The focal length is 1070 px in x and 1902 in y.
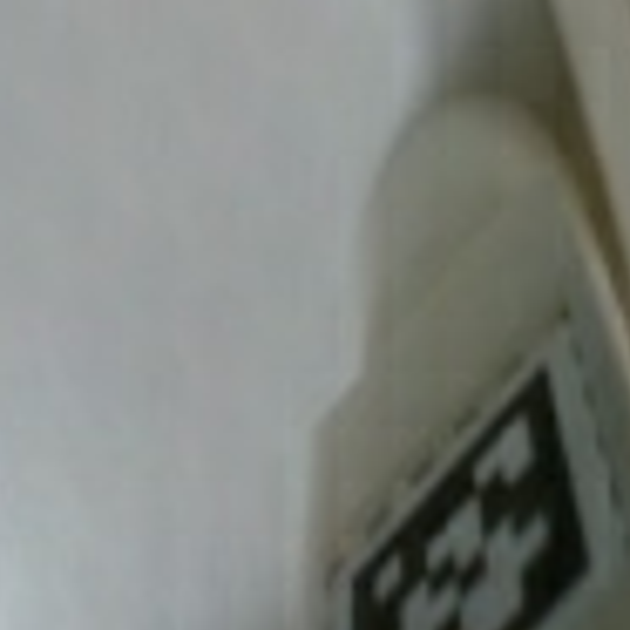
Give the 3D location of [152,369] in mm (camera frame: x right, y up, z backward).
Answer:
(-21, -4, -146)

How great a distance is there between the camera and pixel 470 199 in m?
0.123

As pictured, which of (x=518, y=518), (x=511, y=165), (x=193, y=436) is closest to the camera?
(x=518, y=518)

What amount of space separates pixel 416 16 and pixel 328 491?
0.043 metres

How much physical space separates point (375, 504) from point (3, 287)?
2.57 inches

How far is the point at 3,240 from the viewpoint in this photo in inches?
5.63

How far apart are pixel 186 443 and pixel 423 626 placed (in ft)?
0.232

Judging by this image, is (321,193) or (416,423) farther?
(321,193)

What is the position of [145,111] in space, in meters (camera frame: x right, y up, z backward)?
(-0.021, 0.014, -0.139)

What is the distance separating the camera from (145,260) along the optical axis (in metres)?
0.143

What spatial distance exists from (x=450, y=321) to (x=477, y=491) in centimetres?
2.1

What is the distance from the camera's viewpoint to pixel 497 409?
0.301ft

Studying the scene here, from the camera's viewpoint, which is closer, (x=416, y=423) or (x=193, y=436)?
(x=416, y=423)

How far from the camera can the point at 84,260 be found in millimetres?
143

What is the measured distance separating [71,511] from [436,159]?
0.190ft

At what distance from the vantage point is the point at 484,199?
4.78 inches

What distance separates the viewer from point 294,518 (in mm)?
150

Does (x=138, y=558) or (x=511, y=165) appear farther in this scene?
(x=138, y=558)

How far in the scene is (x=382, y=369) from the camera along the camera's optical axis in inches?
4.42

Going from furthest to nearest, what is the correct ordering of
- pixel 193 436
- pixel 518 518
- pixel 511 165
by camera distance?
pixel 193 436 → pixel 511 165 → pixel 518 518

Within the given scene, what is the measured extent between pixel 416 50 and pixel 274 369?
31 millimetres

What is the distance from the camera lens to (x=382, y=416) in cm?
10.7

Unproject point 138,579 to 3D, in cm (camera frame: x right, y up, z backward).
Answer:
(-2.4, -2.1, -15.3)
